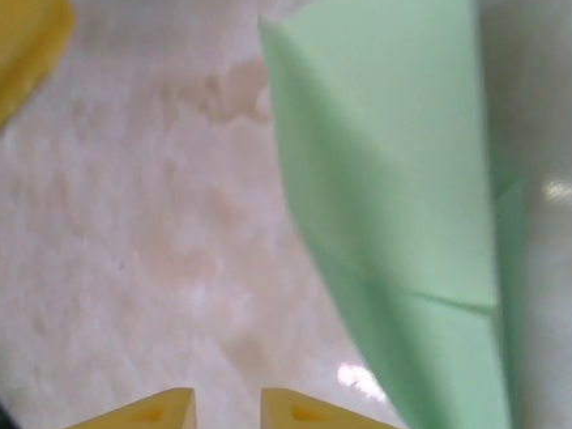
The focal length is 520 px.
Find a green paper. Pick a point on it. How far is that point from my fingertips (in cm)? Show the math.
Where the fingertips would meet: at (229, 413), depth ≈ 9.3 cm
Green paper: at (375, 69), depth ≈ 17.1 cm
Forward = object depth - fingertip depth = 17.1 - 9.3 = 7.8 cm
Right of the fingertips ≈ 4.9 cm
Down from the fingertips ≈ -8.5 cm
Straight-line distance = √(forward² + right² + down²) = √(7.8² + 4.9² + (-8.5)²) = 12.5 cm
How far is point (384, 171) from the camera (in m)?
0.17
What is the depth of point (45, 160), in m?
0.36
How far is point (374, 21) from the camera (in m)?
0.17
